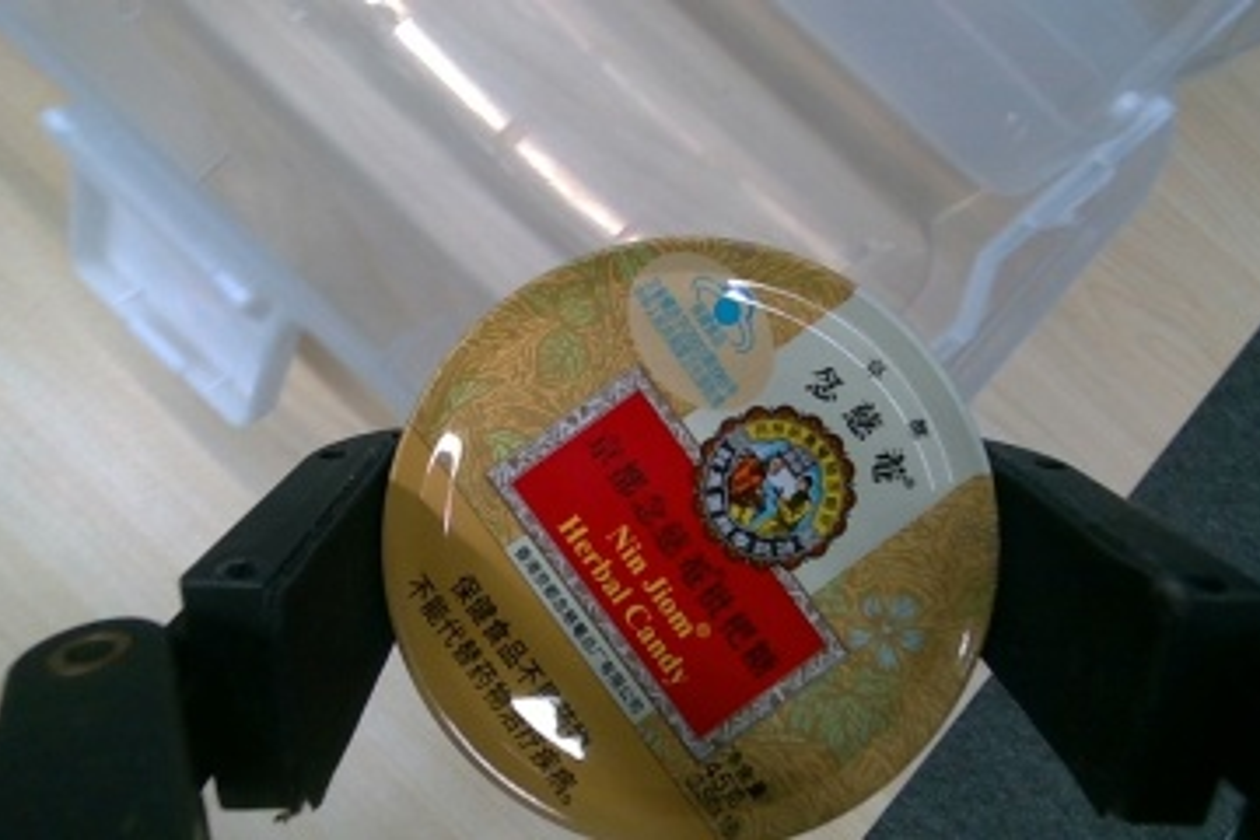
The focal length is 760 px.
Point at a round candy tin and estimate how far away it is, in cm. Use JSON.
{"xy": [691, 540], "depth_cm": 7.3}
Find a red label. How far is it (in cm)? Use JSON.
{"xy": [719, 631], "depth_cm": 7.3}
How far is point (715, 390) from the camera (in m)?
0.073
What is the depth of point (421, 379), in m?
0.261
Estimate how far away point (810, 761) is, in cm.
7.3
